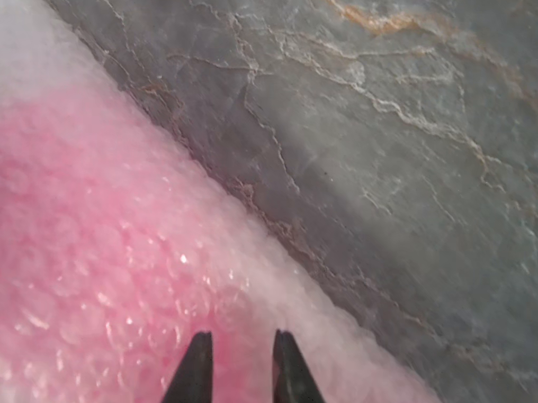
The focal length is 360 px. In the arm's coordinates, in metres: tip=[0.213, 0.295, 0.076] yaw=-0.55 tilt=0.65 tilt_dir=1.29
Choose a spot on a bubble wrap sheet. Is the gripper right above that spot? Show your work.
Bubble wrap sheet: at (57, 260)
Going straight down, the gripper lands at: (249, 340)
Gap right in the picture: about -0.051 m
Gap up in the picture: about 0.022 m
Picture right, in the arm's axes = (cos(yaw), sin(yaw)) = (cos(-0.55), sin(-0.55)) = (0.853, -0.523)
Picture up, in the arm's axes = (-sin(yaw), cos(yaw)) = (0.523, 0.853)
Move = gap right * picture right + gap up * picture up = -0.051 * (0.853, -0.523) + 0.022 * (0.523, 0.853) = (-0.032, 0.045) m
Target = tip + move = (0.213, 0.295) + (-0.032, 0.045) = (0.181, 0.340) m
Distance to move = sqrt((-0.032)^2 + 0.045^2) = 0.055 m
Lined up (within 0.02 m)? 0.055 >= 0.02, so no
